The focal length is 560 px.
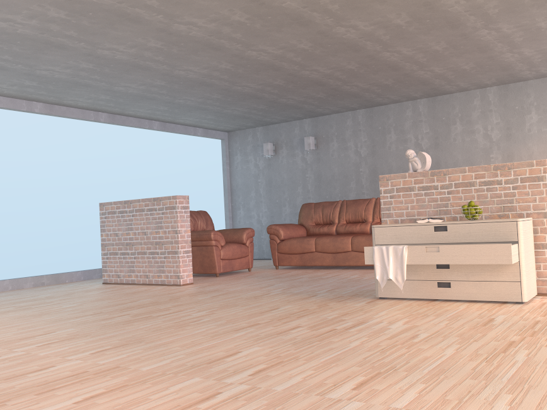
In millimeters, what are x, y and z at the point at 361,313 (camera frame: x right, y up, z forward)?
(623, -772, 3939)

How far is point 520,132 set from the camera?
7760 millimetres

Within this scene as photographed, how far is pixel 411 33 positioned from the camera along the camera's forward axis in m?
5.48

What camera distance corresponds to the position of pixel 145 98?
772 cm

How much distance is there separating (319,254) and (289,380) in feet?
17.4

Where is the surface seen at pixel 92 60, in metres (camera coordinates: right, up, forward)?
(-1.89, 1.51, 5.91)

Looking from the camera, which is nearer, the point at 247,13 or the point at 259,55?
the point at 247,13

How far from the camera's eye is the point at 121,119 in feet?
28.8

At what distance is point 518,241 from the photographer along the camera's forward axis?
3.94 meters

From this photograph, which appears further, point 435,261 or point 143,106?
point 143,106

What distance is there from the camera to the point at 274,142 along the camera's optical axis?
33.5ft

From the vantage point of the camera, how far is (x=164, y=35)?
5.23 meters

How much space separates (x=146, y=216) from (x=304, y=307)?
10.2ft

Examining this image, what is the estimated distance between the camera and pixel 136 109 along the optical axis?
8.42 meters

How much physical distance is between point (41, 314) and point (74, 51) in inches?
101

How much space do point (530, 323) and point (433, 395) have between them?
4.97ft

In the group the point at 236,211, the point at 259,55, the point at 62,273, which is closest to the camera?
the point at 259,55

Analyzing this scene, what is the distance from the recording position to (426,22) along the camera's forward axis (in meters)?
5.19

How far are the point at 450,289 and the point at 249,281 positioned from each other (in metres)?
2.87

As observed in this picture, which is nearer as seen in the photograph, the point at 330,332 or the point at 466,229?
the point at 330,332

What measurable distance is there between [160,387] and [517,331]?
196 centimetres

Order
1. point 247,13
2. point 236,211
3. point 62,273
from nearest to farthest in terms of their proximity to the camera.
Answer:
point 247,13 < point 62,273 < point 236,211

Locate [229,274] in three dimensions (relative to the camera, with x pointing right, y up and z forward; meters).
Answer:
(-0.60, -0.96, 7.73)
